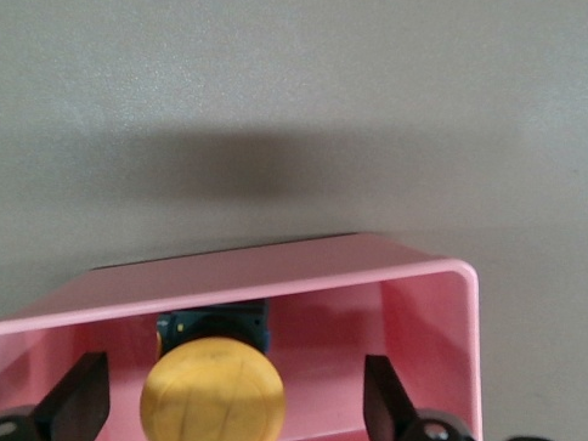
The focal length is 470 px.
**Question:** How far to the side of the end effector does the yellow button at (210,406) lie? I need it in mm. Reply in plain English.
**Answer:** 5 mm to the left.

**Question:** Determine the left-right offset of the pink tray at (246,271) from the fingertips. I need it in mm. Reply in plain English.
**Answer:** Probably 2 mm to the right.

